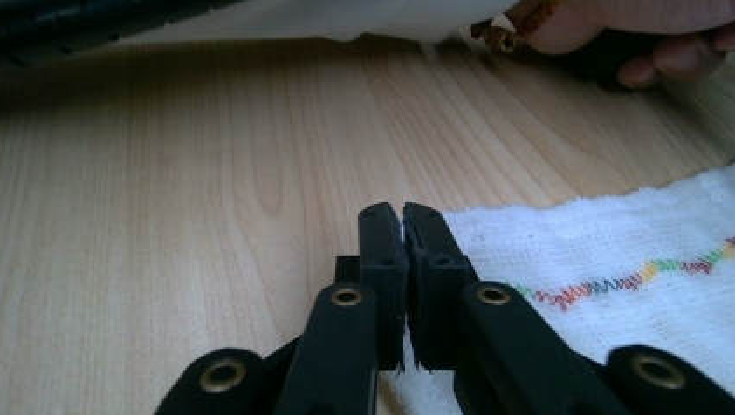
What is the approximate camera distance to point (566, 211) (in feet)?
0.449

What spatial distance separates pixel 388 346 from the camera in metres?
0.075

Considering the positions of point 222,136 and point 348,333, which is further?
point 222,136

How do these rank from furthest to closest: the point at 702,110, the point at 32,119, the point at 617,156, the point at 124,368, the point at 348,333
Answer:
1. the point at 702,110
2. the point at 617,156
3. the point at 32,119
4. the point at 124,368
5. the point at 348,333

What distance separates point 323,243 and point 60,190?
8.4 cm

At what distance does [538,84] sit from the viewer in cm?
17.0

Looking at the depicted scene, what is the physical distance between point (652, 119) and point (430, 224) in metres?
0.144

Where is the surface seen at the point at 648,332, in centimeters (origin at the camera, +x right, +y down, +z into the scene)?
(8.8, 3.9, 11.8)

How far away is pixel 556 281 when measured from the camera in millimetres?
123

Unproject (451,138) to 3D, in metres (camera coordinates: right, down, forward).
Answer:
(0.033, -0.027, 0.148)

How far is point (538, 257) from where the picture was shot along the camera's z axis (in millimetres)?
126

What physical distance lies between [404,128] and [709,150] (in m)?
0.134

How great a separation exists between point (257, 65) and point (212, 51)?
20 mm

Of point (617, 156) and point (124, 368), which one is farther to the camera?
point (617, 156)

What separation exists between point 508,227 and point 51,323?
0.451 ft

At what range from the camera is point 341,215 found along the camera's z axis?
0.411ft

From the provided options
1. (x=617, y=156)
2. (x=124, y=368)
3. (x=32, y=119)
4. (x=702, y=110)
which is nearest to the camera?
(x=124, y=368)

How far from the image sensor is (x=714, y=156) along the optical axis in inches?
6.34

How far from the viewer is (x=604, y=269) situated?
12.7cm

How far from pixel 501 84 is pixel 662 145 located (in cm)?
7.2

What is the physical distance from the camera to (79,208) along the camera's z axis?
11.6 centimetres

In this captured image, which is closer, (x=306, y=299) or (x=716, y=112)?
(x=306, y=299)

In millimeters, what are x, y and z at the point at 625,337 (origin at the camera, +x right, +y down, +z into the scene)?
(79, 40, 116)
